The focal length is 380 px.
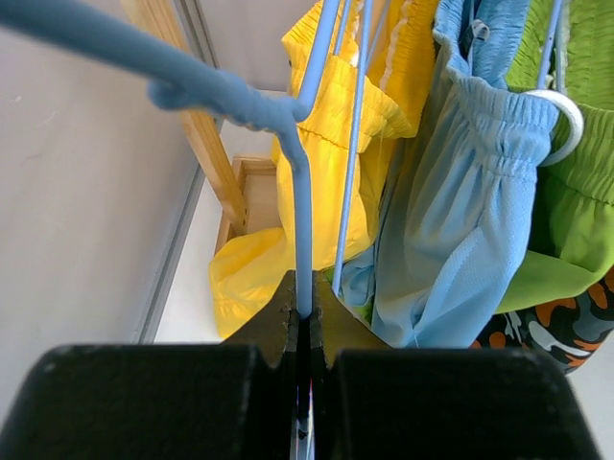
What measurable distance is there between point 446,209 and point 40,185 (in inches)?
16.06

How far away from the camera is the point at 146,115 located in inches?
22.55

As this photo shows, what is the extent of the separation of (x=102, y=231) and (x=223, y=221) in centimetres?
18.2

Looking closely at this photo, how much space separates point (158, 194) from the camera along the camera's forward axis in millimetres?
635

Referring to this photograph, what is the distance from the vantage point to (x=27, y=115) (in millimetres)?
368

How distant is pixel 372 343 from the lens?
0.08 meters

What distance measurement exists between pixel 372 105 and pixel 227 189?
32.9cm

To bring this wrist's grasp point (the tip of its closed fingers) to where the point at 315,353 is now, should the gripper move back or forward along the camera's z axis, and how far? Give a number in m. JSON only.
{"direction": "back", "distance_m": 0.078}

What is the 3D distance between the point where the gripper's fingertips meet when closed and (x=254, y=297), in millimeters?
264

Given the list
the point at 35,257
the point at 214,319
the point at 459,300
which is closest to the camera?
the point at 459,300

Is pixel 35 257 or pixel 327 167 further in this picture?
pixel 35 257

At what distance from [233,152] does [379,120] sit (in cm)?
51.9

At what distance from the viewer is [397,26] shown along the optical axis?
1.319 feet

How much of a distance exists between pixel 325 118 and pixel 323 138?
0.01m

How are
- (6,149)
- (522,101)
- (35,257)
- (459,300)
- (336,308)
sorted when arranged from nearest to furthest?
(336,308) → (522,101) → (459,300) → (6,149) → (35,257)

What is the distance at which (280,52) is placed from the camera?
71.8 cm

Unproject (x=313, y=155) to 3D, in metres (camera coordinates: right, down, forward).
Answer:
(0.002, -0.050, 0.241)

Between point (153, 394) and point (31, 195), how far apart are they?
0.45 meters

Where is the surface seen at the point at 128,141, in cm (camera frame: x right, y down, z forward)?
(-26.4, -13.2, 53.5)

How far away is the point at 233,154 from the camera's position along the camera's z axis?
74.5 centimetres

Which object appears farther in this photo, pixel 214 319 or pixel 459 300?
pixel 214 319

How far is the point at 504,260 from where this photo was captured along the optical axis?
193mm

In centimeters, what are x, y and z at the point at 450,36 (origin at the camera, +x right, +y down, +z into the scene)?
(11.7, -16.3, 30.8)

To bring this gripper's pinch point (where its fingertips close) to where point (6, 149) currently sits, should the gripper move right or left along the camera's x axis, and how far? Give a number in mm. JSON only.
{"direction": "left", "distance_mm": 288}

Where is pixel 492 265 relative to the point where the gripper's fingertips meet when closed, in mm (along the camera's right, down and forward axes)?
(99, 0, 48)

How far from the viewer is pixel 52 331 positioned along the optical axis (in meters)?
0.43

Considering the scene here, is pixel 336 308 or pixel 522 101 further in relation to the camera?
pixel 522 101
